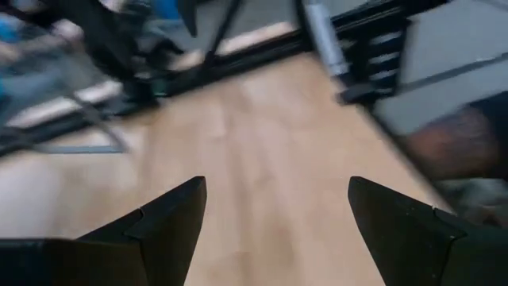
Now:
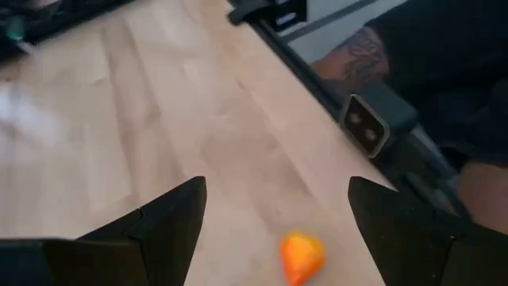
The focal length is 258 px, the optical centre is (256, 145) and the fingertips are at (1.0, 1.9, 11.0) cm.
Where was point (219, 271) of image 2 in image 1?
out of view
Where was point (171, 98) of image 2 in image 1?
[281, 166]
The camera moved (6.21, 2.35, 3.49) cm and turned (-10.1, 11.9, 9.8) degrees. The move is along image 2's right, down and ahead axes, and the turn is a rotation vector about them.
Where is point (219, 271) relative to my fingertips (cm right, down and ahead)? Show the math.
Same point in image 1: out of view, so can't triangulate
Estimated depth ≈ 19.7 cm
Right of the camera = (x - centre x) * depth / focal length = (219 - 256) * 19.7 / 258 = -2.8 cm
Down from the camera = (y - centre y) * depth / focal length = (271 - 145) * 19.7 / 258 = 9.6 cm
From the fingertips = (right, down, depth) - fingertips = (-2.8, 9.6, 19.7) - (1.0, 1.9, 11.0) = (-3.8, 7.7, 8.7) cm
Would closing now pinch that exact spot? no
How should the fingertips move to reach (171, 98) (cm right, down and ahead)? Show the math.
Same point in image 1: (281, 166)
Lens distortion: small
Corrected for the turn = (281, 166) rotated by (10.1, -11.9, -9.8) degrees = (227, 120)
Parallax in x = 227 - 171 = 56 px
Pixels from centre = 227 - 256 = -29 px
Depth = (focal length * move right - pixels from centre * move ahead) / parallax = (258 * 6.21 - (-29) * 3.49) / 56 = (1602.18 - (-101.21)) / 56 = 1703.39 / 56 = 30.4 cm
Right of the camera = (x - centre x) * depth / focal length = (171 - 256) * 30.4 / 258 = -10.0 cm
Down from the camera = (y - centre y) * depth / focal length = (98 - 145) * 30.4 / 258 = -5.5 cm
From the fingertips = (right, down, depth) - fingertips = (-10.0, -5.5, 30.4) - (1.0, 1.9, 11.0) = (-11.0, -7.4, 19.4) cm
Would closing now pinch that exact spot? no
